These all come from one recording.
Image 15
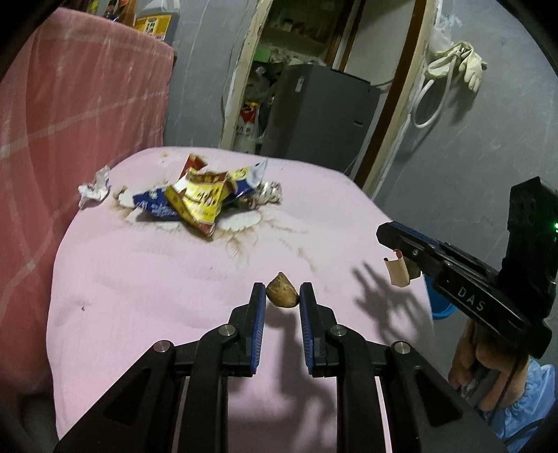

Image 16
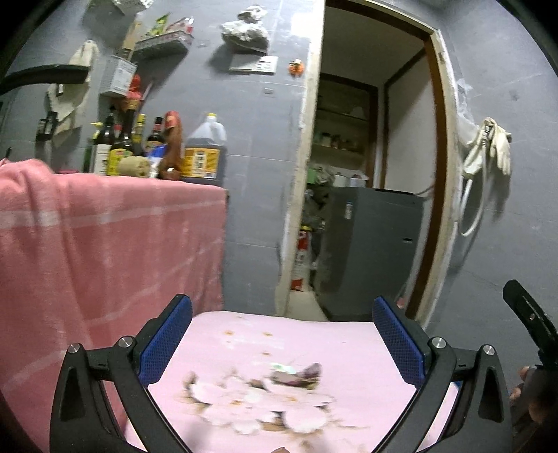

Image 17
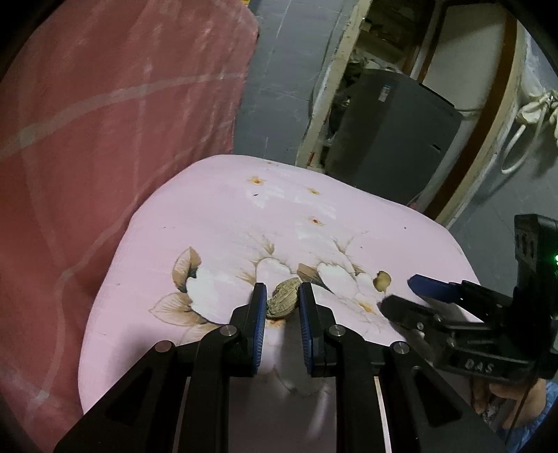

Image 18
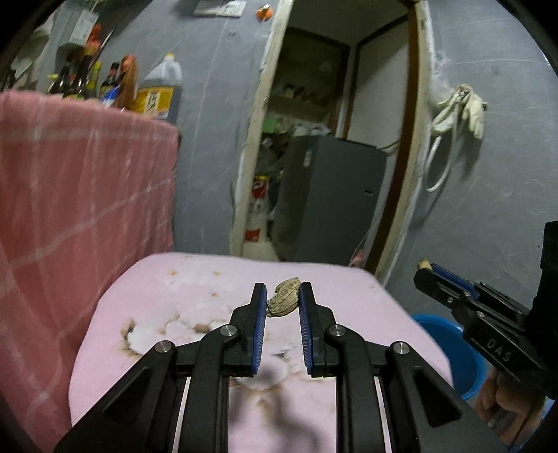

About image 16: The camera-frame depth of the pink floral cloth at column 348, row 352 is 31.8 centimetres.
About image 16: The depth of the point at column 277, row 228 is 73.3 centimetres.
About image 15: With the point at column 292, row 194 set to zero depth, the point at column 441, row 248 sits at -15.0 centimetres.
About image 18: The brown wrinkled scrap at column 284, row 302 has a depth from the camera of 11.7 centimetres.
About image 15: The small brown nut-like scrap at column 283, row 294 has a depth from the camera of 11.9 centimetres.
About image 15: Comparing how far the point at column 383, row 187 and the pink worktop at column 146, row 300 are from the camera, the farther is the point at column 383, row 187.
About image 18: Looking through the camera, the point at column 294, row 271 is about 38.3 centimetres away.
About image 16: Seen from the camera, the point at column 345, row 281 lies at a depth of 115.6 centimetres.
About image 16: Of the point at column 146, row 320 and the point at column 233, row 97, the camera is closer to the point at column 146, row 320.
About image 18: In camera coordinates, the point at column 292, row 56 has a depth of 153.0 centimetres.
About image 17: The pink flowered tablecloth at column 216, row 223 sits 16.2 centimetres from the camera.
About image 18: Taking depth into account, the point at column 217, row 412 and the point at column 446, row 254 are 100.6 centimetres apart.
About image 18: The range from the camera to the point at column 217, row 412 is 3.9 centimetres.
